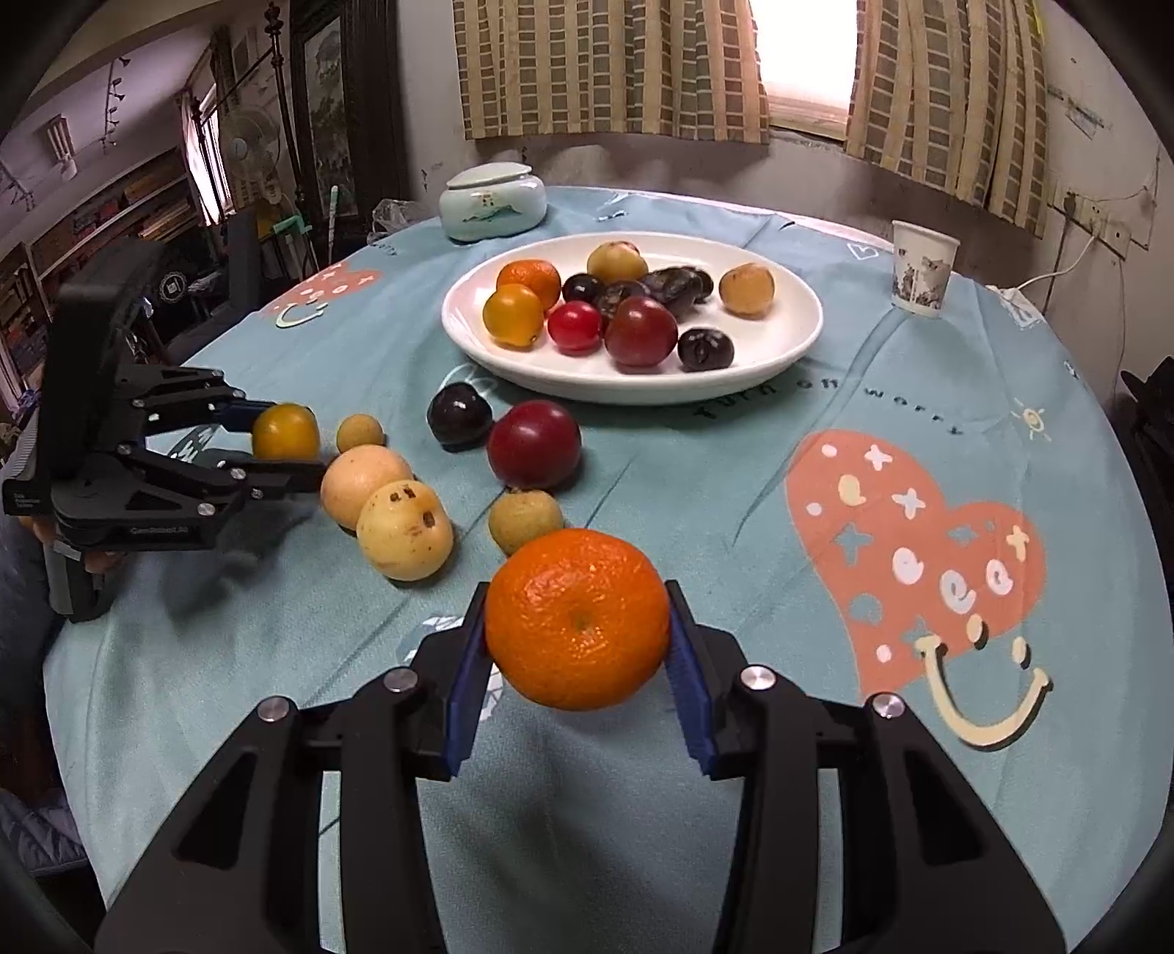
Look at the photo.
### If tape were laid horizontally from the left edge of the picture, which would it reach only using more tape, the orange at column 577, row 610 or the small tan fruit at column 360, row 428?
The orange

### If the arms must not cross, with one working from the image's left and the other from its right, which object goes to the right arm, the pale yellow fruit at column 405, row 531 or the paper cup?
The paper cup

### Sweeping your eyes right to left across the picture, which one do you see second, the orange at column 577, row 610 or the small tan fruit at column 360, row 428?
The small tan fruit

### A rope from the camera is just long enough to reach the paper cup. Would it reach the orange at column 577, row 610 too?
Yes

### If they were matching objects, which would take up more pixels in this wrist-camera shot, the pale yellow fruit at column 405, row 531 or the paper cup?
The pale yellow fruit

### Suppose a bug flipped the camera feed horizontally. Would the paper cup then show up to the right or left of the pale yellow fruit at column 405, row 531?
Left

